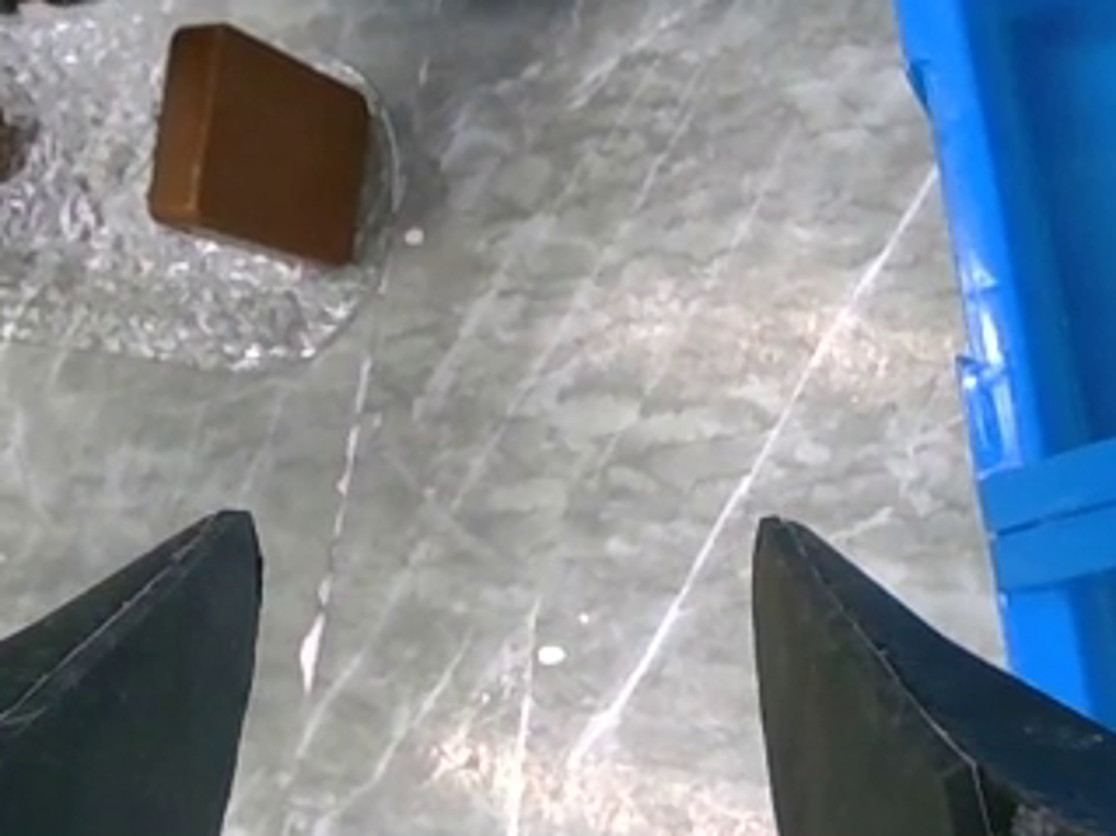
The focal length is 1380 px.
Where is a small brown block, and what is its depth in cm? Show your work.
Location: (260, 138)
Opposite edges: (248, 242), (277, 52)
Apparent size = √((277 − 248)² + (242 − 52)²) = 192 px
Physical size ≈ 5.9 cm
Distance = focal length × physical size ÷ apparent size = 1380 × 5.9 ÷ 192 = 42.4 cm
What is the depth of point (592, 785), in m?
0.399
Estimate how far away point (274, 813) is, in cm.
44.8
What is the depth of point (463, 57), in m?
0.454
